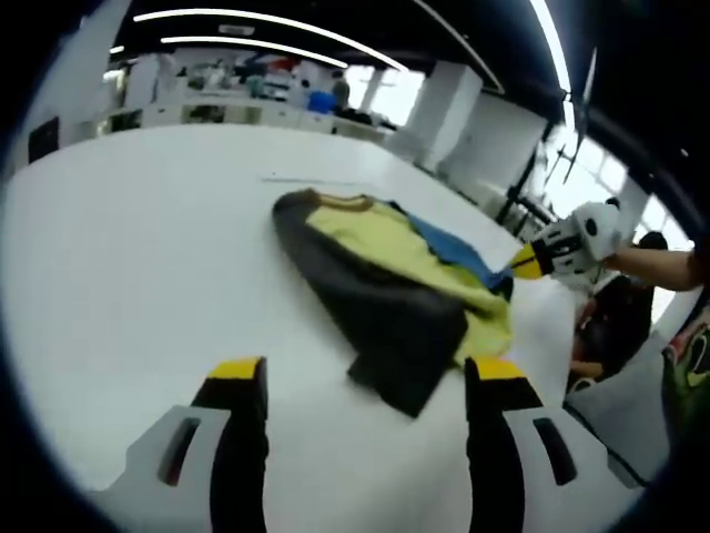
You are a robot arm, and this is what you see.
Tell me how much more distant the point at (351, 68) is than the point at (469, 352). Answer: 491.7 cm
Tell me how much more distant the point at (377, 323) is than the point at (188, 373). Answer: 6.9 cm
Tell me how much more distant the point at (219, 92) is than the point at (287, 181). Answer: 285.4 cm
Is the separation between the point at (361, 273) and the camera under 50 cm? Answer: Yep
